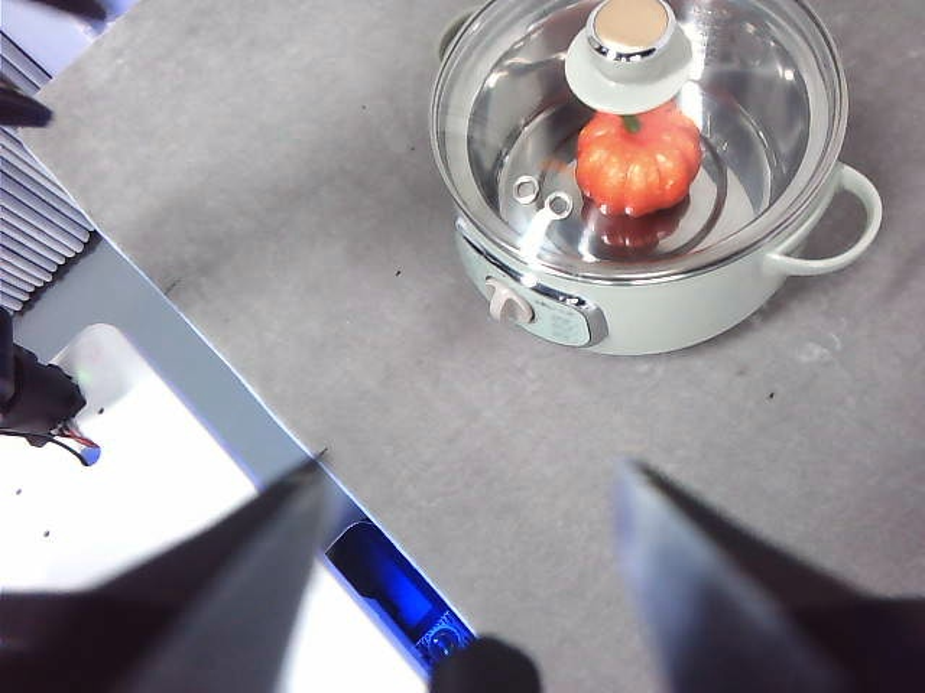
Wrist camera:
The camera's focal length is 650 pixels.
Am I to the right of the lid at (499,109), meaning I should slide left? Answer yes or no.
no
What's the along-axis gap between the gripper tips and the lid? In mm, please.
384 mm
